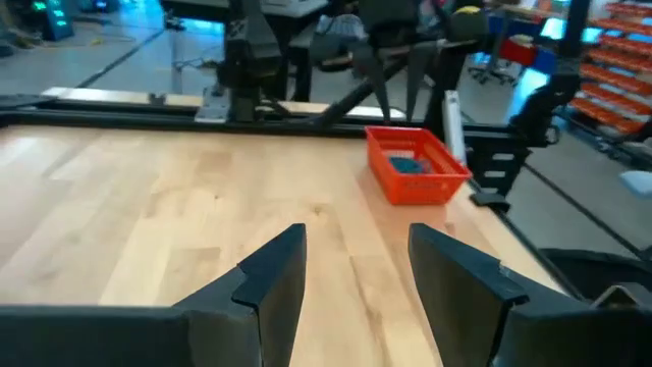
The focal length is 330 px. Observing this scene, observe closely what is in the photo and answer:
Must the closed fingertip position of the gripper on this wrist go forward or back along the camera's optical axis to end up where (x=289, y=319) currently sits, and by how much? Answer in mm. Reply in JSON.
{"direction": "back", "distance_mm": 27}

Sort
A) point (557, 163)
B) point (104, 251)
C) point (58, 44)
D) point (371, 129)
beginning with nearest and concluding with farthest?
point (104, 251), point (371, 129), point (557, 163), point (58, 44)

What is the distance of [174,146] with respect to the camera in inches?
20.46

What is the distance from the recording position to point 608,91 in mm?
3104

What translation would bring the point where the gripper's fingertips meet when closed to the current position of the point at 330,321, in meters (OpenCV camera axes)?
(-0.008, 0.101, 0.185)

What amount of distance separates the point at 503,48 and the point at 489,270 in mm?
4815

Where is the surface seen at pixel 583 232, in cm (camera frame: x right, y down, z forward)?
(145.8, 26.3, 187.1)

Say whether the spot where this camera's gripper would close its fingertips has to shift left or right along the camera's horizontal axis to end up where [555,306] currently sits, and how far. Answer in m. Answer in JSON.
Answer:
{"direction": "right", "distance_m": 0.030}

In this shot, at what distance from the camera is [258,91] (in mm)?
563

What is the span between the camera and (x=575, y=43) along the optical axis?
0.605 metres

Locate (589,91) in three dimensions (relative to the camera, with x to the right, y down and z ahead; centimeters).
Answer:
(259.6, -95.3, 325.1)

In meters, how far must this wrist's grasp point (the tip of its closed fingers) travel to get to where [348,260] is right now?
0.259

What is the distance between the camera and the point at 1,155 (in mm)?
441

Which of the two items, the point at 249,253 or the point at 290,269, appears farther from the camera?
the point at 249,253

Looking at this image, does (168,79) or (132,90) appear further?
(168,79)

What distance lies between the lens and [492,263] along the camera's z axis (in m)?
0.077

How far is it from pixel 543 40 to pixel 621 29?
2.568 ft

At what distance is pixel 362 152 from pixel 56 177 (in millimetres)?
441

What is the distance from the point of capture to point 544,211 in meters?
2.021

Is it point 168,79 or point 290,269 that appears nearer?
point 290,269

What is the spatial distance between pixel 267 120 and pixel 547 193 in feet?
7.465

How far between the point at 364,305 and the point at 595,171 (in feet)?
10.110

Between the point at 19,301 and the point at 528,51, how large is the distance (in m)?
4.686

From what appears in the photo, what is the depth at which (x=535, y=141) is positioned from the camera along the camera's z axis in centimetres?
69.8

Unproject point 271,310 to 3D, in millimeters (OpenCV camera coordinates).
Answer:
(-11, 24, 65)

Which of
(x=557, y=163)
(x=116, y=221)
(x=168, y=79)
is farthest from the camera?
(x=168, y=79)

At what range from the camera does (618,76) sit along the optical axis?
3025 millimetres
